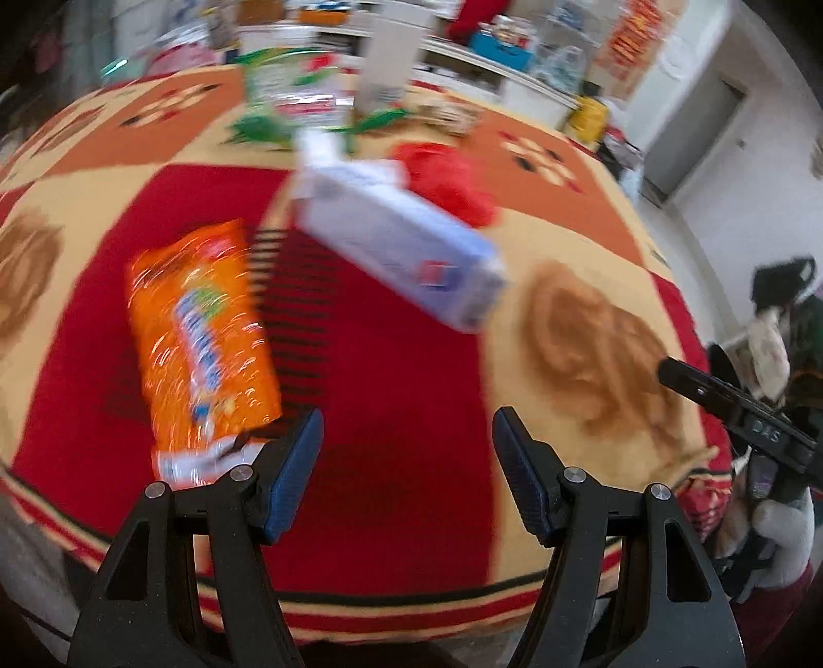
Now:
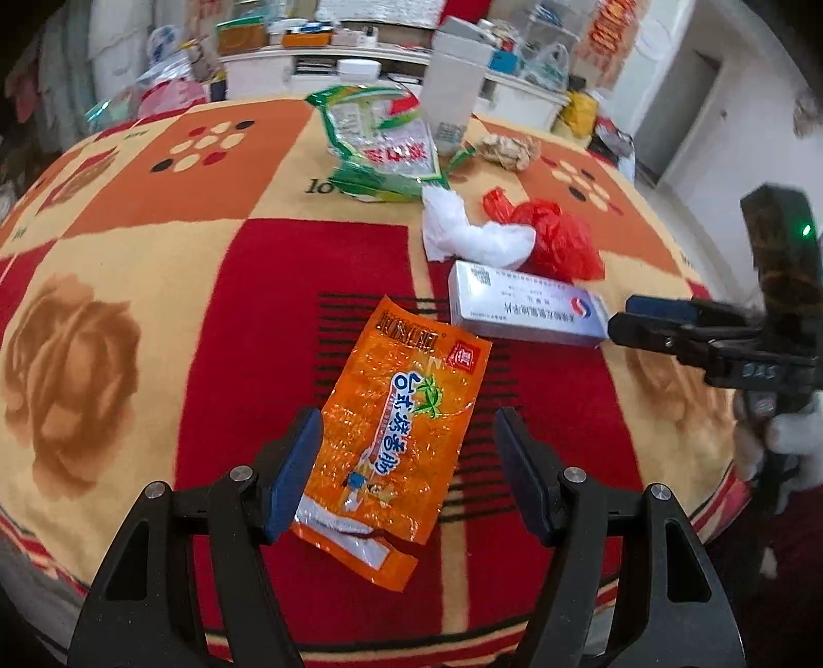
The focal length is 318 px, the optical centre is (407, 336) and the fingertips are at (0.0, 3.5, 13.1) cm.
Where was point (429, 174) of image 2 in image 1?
[338, 126]
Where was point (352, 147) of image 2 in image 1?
[270, 102]
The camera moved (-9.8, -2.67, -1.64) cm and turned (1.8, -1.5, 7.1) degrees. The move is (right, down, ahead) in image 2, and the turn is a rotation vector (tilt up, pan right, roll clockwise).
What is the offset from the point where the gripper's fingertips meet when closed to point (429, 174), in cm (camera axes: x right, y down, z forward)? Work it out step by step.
In image 1: (338, 126)
Lens distortion: too large to triangulate
Depth by eye ≈ 25.2 cm
Right of the camera ≈ 2.0 cm
Down from the camera ≈ -14.2 cm
From the fingertips = (right, down, depth) - fingertips = (2.0, -14.2, 25.2) - (0.0, 3.5, 13.1) = (2.0, -17.7, 12.1) cm
Between the fingers? no
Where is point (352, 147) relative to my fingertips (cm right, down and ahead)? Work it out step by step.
In image 1: (270, 102)
Lens distortion: too large to triangulate
Depth by eye ≈ 22.6 cm
Right of the camera ≈ -4.5 cm
Down from the camera ≈ -15.6 cm
From the fingertips = (right, down, depth) - fingertips = (-4.5, -15.6, 22.6) - (0.0, 3.5, 13.1) = (-4.5, -19.1, 9.5) cm
Between the fingers? no
